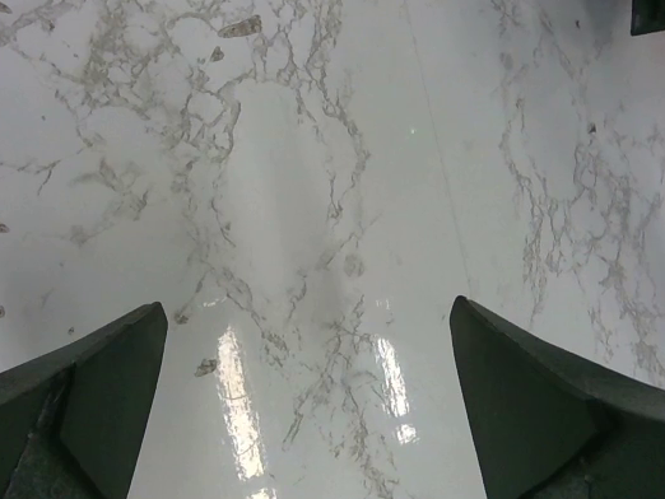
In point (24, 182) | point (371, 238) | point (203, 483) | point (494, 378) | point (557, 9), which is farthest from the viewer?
point (557, 9)

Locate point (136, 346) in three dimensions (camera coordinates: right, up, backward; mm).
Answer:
(-49, -24, -122)

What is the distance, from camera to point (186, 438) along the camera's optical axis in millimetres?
215

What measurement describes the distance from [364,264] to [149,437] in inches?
5.33

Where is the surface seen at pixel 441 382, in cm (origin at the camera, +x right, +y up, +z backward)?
(6.3, -7.7, -28.9)

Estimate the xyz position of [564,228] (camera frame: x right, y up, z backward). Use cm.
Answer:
(16.5, 1.5, -36.1)

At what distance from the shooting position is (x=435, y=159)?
0.30 metres

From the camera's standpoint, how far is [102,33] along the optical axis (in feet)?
0.71

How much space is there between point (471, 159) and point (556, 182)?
0.08 m

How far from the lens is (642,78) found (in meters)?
0.44

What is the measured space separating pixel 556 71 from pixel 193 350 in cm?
32.8

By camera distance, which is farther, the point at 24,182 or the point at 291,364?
the point at 291,364

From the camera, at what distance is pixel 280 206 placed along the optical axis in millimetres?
250

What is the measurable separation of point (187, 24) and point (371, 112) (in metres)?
0.11

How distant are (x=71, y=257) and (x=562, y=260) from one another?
0.31 metres

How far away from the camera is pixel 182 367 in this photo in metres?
0.22

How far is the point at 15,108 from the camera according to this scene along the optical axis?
0.20 m

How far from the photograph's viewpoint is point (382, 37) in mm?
295

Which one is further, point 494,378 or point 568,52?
point 568,52

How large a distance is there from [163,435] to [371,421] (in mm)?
107

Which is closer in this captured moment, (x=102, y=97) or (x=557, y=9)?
(x=102, y=97)

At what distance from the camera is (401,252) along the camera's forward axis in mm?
285

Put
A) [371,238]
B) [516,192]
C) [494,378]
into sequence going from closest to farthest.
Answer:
[494,378], [371,238], [516,192]
